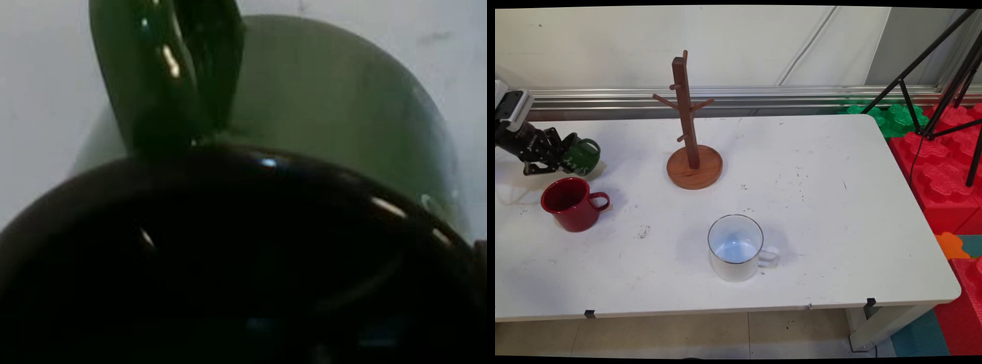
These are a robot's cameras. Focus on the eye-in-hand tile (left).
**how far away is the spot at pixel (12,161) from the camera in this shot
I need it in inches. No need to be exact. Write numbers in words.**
eleven inches

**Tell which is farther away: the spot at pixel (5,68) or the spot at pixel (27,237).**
the spot at pixel (5,68)

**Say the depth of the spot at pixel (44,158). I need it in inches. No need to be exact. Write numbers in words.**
eleven inches

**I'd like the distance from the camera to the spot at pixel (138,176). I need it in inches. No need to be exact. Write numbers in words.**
six inches

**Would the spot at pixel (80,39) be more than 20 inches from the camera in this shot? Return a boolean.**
false

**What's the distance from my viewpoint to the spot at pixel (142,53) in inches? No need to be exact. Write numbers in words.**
five inches

